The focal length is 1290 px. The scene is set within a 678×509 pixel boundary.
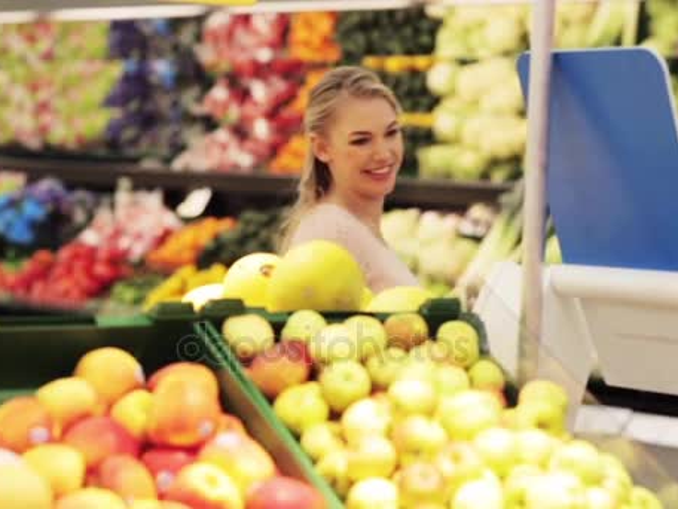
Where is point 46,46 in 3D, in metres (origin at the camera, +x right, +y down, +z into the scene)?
(-1.58, -1.12, 6.99)

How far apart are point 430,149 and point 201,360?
3.71 metres

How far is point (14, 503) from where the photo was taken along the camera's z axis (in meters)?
1.47

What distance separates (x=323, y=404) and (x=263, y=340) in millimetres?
211

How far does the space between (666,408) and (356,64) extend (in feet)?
6.57

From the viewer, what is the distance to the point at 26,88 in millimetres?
7121

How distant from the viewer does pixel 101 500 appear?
153 centimetres

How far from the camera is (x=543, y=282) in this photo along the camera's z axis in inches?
91.5

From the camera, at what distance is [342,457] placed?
175 cm

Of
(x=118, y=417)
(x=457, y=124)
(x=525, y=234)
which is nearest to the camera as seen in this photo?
(x=118, y=417)

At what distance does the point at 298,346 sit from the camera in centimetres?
201

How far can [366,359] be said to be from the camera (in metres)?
2.02

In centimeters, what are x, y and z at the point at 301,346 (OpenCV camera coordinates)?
(-6, 14, 202)

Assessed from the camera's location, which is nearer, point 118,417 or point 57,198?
point 118,417

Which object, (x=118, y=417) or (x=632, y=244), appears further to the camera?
(x=632, y=244)

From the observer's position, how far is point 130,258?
6.61 meters

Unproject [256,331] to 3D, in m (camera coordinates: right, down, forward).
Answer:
(-0.13, 0.12, 2.06)

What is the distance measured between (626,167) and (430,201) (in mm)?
3396

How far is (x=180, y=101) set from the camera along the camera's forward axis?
6.54m

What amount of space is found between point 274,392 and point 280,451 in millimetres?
184

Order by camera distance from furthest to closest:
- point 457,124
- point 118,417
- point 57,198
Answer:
point 57,198, point 457,124, point 118,417

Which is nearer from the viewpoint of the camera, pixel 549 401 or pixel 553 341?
pixel 549 401

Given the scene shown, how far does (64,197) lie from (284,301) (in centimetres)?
465
